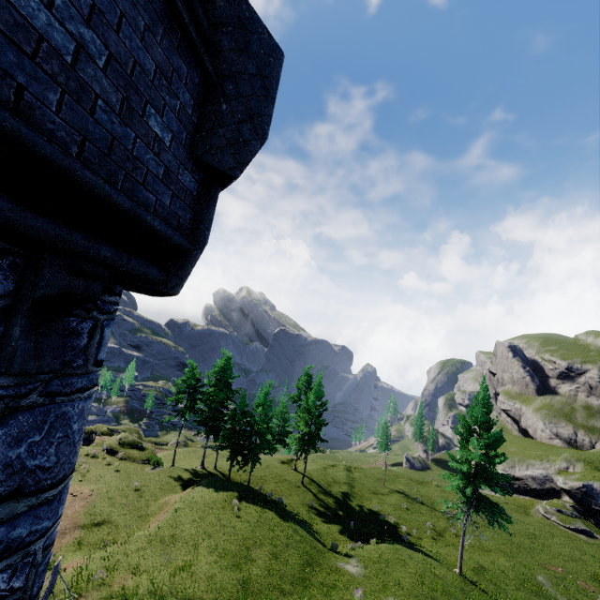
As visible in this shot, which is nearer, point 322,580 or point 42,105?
point 42,105

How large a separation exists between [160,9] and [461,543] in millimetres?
33854

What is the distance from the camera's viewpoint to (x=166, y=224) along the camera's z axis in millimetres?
2766

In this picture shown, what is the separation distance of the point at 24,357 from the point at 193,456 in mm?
46450

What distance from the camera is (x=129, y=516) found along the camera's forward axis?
24.2 m

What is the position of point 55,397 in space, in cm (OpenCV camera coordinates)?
(-202, 80, 248)

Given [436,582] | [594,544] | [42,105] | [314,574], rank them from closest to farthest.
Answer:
[42,105] < [314,574] < [436,582] < [594,544]

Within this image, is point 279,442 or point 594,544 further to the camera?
point 279,442

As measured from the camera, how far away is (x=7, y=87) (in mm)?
1434

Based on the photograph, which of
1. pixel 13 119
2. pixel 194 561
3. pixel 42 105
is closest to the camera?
pixel 13 119

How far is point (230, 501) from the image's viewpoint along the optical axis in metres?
25.6

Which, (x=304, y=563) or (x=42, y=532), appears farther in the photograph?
(x=304, y=563)

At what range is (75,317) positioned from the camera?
8.36ft

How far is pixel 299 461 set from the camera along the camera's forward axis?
46719 mm

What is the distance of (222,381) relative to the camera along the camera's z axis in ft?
119

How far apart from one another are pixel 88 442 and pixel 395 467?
6754 centimetres

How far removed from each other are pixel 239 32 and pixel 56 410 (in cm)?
413

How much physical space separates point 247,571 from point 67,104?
24198mm

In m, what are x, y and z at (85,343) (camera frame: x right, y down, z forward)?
(-1.92, 0.39, 2.69)

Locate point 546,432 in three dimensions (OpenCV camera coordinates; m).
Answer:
(45.83, 24.71, 55.88)

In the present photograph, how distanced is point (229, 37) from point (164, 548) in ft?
85.0

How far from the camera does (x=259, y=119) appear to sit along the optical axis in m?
3.39

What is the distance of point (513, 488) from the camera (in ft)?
152
